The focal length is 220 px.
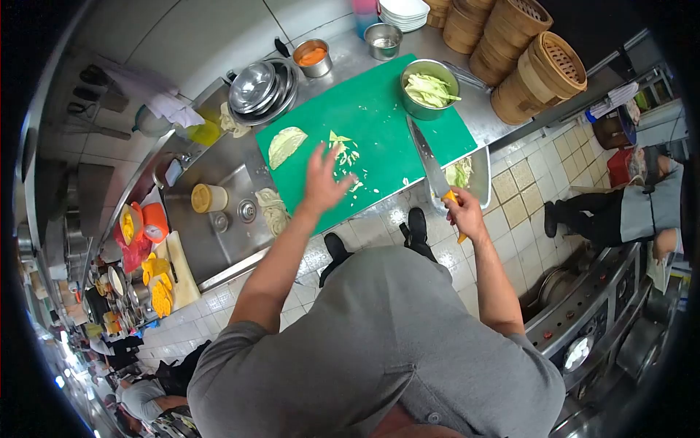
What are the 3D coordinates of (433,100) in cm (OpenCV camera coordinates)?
(20.1, -29.5, 51.1)

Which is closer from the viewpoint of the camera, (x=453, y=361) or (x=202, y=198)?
(x=453, y=361)

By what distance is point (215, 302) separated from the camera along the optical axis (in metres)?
1.660

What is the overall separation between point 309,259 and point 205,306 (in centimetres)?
130.6

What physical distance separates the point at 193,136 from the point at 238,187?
1.548 feet

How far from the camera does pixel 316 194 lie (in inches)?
19.89

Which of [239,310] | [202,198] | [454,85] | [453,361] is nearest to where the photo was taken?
[453,361]

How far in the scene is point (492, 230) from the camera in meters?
1.357

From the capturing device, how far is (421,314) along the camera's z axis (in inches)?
10.04

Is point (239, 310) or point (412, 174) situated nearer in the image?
point (239, 310)

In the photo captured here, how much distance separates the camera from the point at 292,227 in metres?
0.477

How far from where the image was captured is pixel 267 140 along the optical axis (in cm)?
64.4

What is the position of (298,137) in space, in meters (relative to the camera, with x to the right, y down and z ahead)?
(-0.163, -0.210, 0.583)

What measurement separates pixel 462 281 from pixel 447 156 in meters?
1.192

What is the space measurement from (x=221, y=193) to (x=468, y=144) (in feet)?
3.594

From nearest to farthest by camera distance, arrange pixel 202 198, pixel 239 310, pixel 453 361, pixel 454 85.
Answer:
pixel 453 361, pixel 239 310, pixel 454 85, pixel 202 198

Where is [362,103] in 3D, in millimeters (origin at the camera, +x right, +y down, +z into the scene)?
(16, -323, 608)

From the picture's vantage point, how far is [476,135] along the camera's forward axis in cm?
58.3

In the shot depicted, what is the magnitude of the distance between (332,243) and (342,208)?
0.931 meters

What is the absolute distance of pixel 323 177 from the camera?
51.7cm

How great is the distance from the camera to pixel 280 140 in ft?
1.813

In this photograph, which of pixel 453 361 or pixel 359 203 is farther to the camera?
pixel 359 203

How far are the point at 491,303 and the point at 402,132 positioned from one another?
50.0cm
